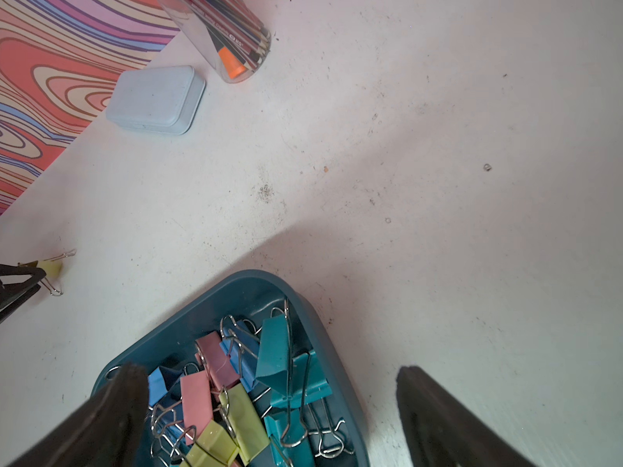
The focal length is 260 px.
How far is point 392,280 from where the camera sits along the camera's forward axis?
22.5 cm

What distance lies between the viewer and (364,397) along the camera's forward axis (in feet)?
0.692

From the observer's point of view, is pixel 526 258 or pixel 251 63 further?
pixel 251 63

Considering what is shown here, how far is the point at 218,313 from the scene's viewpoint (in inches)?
9.21

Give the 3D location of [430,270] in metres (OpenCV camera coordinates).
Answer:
(0.091, 0.027, 0.219)

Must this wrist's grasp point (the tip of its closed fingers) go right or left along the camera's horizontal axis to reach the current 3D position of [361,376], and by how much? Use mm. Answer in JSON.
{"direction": "right", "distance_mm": 50}

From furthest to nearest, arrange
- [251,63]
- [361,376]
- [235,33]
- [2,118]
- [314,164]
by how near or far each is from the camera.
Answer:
[2,118]
[251,63]
[235,33]
[314,164]
[361,376]

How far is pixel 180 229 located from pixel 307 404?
0.241m

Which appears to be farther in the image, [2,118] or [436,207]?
[2,118]

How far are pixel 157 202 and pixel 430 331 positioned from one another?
0.359 meters

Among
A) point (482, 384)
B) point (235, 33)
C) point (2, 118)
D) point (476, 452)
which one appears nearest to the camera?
point (476, 452)

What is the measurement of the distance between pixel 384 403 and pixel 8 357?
0.628 meters

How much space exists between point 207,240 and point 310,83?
0.694 feet

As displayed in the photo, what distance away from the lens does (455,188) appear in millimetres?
228

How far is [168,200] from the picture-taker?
0.345m

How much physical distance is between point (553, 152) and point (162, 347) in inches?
14.07

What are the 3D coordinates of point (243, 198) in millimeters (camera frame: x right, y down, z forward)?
(-82, -38, 299)

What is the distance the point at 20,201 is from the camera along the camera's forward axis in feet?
1.738

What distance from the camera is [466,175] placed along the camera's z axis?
0.746 feet

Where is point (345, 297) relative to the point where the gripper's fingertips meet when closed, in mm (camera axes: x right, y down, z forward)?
(40, 2, 140)

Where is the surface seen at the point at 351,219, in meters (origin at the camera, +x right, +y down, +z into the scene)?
(0.034, -0.012, 0.250)

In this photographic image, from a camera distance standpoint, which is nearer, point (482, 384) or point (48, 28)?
point (482, 384)

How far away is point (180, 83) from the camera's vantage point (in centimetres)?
35.3

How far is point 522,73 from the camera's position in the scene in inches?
9.18

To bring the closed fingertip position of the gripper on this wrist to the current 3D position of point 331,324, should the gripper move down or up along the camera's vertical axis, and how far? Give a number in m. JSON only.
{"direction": "down", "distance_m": 0.024}

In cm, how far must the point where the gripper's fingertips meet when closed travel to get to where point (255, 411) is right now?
17.3

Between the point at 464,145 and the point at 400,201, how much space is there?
6.4cm
